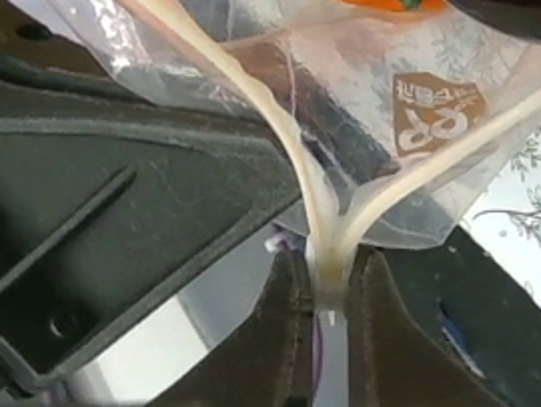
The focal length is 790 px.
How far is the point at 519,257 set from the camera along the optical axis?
26.7 centimetres

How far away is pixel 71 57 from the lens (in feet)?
0.563

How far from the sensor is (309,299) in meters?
0.116

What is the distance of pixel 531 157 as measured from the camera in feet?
0.785

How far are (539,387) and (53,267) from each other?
0.641ft

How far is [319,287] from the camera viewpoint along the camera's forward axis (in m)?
0.124

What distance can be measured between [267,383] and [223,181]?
0.213 feet

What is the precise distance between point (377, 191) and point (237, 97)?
0.031m

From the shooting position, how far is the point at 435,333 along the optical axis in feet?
1.161

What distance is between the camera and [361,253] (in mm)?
140

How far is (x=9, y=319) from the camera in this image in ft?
0.563

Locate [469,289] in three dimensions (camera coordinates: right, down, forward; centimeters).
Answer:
(8.0, 3.4, 31.1)

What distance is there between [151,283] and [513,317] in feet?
0.562

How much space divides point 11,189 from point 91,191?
0.067 feet

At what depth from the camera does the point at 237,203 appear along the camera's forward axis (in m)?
0.146

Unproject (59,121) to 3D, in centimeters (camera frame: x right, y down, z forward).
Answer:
(-3.8, -1.5, 14.8)

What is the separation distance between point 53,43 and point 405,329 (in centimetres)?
11.3

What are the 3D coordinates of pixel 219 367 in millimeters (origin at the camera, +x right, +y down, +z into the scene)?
(-6, 18, 91)
